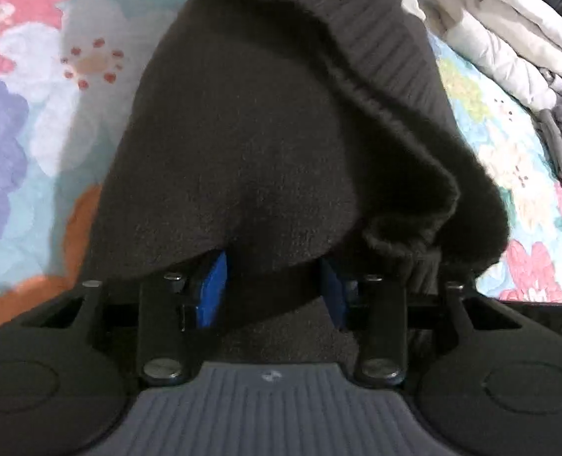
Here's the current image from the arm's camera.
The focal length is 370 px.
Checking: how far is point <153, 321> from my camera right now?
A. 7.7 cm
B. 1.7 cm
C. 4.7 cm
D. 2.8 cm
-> A. 7.7 cm
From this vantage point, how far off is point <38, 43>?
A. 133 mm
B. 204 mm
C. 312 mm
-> B. 204 mm
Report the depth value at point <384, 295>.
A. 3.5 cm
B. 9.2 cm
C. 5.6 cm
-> B. 9.2 cm
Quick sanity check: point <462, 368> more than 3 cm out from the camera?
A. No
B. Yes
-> B. Yes
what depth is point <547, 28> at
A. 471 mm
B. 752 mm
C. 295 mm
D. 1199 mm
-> A. 471 mm
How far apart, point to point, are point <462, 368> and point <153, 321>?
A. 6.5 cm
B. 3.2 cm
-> A. 6.5 cm
